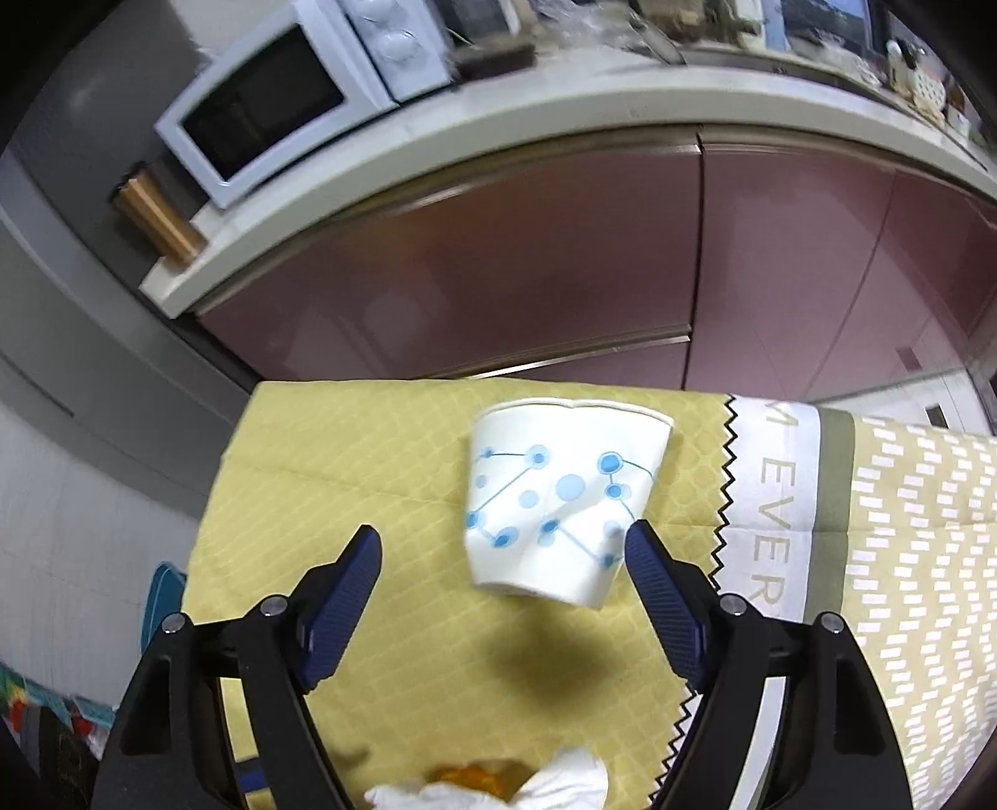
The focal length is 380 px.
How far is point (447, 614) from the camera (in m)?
0.136
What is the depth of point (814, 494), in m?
0.112
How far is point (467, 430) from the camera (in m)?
0.172
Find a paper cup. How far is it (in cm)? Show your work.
Pixel: (562, 473)
Edge pixels: (470, 480), (642, 512)
Apparent span = √((642 - 470)² + (512 - 480)²) = 175 px
Physical span ≈ 5.9 cm
Depth = focal length × physical span / apparent span = 380 × 5.9 / 175 = 12.8 cm
